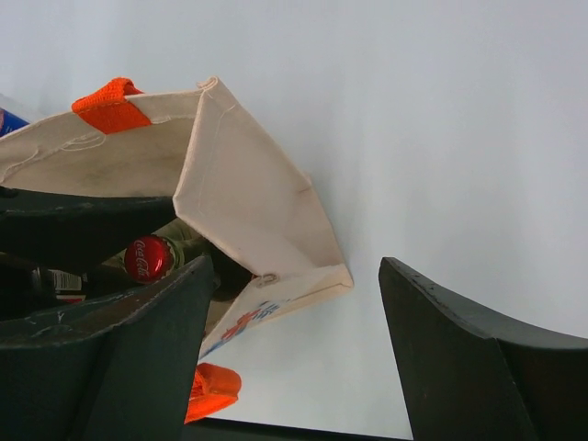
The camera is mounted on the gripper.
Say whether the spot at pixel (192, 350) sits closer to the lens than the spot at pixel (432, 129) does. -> Yes.
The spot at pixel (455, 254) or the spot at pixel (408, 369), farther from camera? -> spot at pixel (455, 254)
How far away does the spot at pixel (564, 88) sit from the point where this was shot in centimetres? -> 38.7
